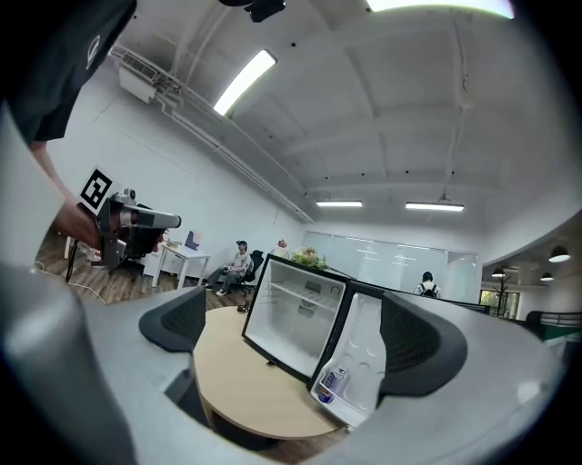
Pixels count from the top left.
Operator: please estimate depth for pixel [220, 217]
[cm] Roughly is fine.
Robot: 310
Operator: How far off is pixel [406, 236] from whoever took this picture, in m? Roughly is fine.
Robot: 3.43
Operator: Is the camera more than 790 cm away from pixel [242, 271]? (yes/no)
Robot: No
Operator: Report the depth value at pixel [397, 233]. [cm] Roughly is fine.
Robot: 361
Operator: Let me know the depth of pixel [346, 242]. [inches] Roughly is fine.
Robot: 175
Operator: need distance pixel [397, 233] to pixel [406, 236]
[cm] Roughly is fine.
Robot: 26
